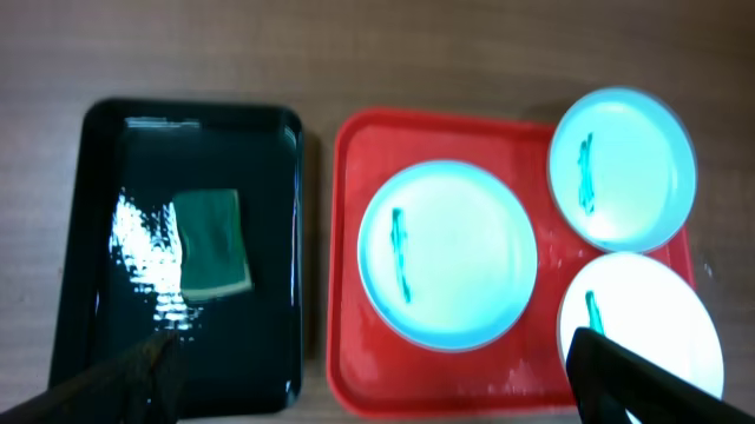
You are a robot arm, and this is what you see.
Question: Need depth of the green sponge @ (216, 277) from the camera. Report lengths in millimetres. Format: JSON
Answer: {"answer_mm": 324}

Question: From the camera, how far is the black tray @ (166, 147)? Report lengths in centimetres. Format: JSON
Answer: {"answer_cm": 36.3}

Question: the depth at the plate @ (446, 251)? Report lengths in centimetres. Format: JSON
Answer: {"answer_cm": 39.2}

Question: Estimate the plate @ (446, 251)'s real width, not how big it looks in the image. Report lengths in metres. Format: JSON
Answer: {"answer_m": 0.184}

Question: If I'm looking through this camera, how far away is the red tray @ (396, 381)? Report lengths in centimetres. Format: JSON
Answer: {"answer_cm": 36.0}

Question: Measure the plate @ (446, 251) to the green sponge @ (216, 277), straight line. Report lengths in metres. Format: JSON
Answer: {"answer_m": 0.219}

